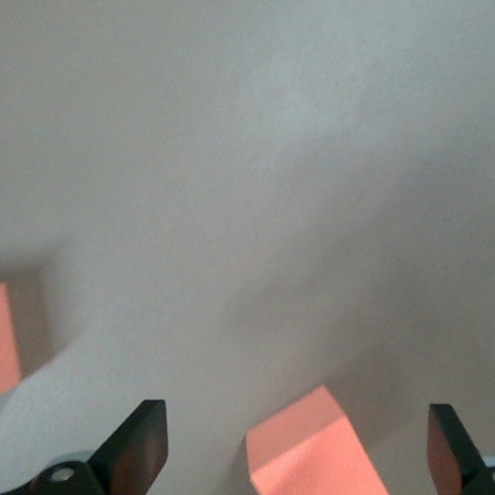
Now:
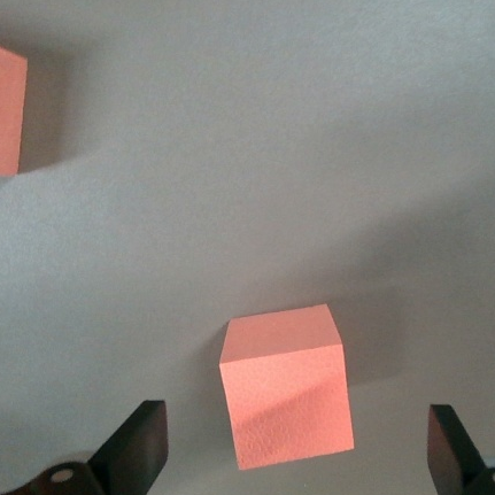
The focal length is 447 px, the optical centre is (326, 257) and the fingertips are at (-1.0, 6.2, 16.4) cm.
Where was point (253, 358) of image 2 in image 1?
[276, 459]
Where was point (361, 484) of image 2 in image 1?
out of view
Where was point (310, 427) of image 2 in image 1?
out of view
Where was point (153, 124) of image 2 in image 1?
[123, 295]
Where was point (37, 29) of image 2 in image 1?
[5, 257]
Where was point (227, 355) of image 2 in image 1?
[254, 464]
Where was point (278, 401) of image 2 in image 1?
[310, 488]
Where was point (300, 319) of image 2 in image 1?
[304, 408]
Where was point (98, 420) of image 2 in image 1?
out of view
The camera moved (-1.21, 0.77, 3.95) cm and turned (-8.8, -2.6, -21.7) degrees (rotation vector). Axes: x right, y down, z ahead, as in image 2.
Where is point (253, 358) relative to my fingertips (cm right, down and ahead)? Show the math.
Match in image 1: (276, 459)
Lens distortion: small
Without the rotation = (276, 459) rotated by (8.8, 2.6, 21.7) degrees = (243, 355)
Shift in x = 243 - 253 = -10 px
Pixels from centre = 243 - 326 = -83 px
Depth = (focal length × move right - pixels from centre × move ahead) / shift = (447 × (-1.21) - (-83) × 3.95) / (-10) = (-540.87 - (-327.85)) / (-10) = -213.02 / (-10) = 21.3 cm
Right of the camera = (x - centre x) × depth / focal length = (253 - 326) × 21.3 / 447 = -3.5 cm
Down from the camera = (y - centre y) × depth / focal length = (358 - 257) × 21.3 / 447 = 4.8 cm
From the fingertips = (right, down, depth) - fingertips = (-3.5, 4.8, 21.3) - (-1.0, 6.2, 16.4) = (-2.5, -1.4, 4.9) cm
Between the fingers? no
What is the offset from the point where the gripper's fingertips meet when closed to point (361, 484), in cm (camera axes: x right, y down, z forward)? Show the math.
Match in image 1: out of view, so can't triangulate
Estimated depth ≈ 30.7 cm
Right of the camera = (x - centre x) × depth / focal length = (361 - 326) × 30.7 / 447 = 2.4 cm
Down from the camera = (y - centre y) × depth / focal length = (484 - 257) × 30.7 / 447 = 15.6 cm
From the fingertips = (right, down, depth) - fingertips = (2.4, 15.6, 30.7) - (-1.0, 6.2, 16.4) = (3.4, 9.4, 14.3) cm
Between the fingers? no
